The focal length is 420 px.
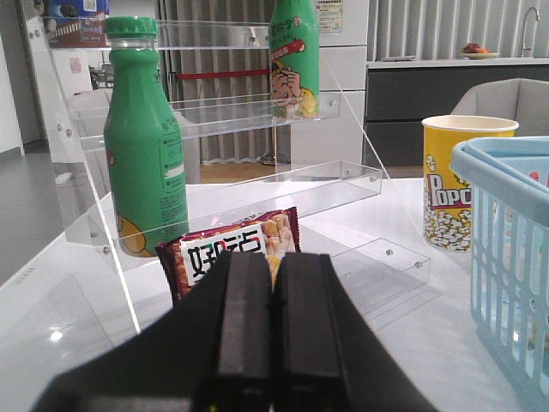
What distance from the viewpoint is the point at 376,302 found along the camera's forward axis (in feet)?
1.592

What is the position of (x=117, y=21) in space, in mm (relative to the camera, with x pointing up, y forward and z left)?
(128, 330, 122)

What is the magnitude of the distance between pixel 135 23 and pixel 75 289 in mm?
351

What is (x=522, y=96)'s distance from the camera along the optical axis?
159.7cm

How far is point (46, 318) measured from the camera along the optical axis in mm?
470

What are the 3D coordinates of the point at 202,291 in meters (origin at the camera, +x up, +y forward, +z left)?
(-0.023, 0.093, 0.016)

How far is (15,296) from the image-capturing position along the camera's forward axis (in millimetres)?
513

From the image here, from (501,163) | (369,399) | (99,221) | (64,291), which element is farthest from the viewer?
(64,291)

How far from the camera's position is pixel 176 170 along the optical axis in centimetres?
37.5

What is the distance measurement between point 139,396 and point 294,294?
4.1 cm

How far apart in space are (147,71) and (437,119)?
0.431 metres

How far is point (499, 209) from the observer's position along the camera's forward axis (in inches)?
13.37

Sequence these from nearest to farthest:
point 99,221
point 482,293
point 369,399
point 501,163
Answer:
1. point 369,399
2. point 501,163
3. point 99,221
4. point 482,293

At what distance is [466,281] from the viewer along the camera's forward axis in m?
0.525

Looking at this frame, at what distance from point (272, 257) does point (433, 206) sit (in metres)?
0.307

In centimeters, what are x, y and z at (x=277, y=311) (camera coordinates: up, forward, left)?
(-2.7, 9.1, 0.0)

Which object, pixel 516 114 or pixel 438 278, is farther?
pixel 516 114

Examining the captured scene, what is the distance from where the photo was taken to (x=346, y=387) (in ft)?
0.219

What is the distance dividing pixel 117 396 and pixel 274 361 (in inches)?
1.08

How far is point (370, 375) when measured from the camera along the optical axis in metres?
0.070

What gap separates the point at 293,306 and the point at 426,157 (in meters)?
0.548

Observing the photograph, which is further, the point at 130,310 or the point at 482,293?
the point at 482,293

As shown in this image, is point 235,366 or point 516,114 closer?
point 235,366
